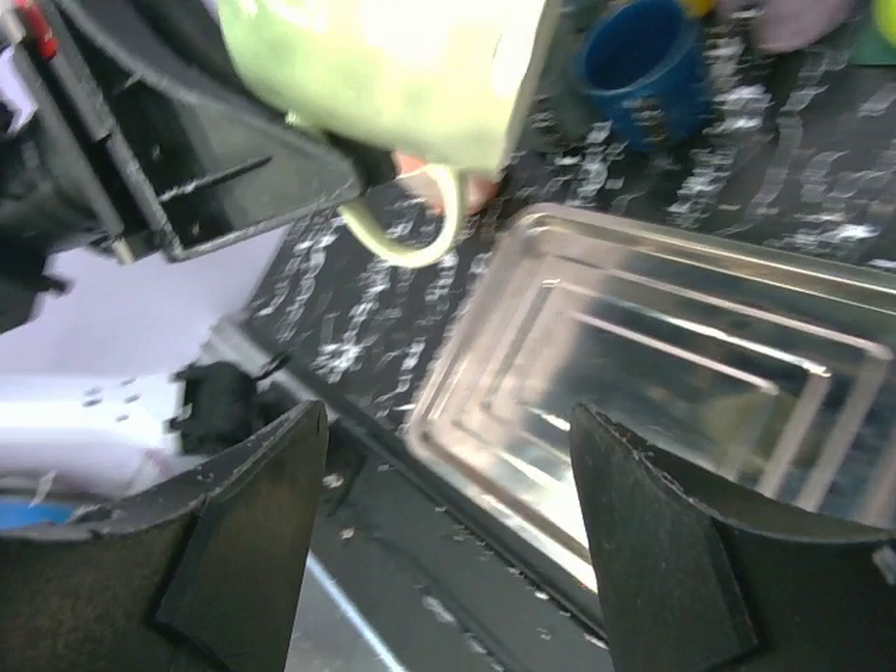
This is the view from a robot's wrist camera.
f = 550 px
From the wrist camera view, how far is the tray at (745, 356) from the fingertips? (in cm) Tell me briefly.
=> The tray is 29 cm away.
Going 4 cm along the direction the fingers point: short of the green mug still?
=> yes
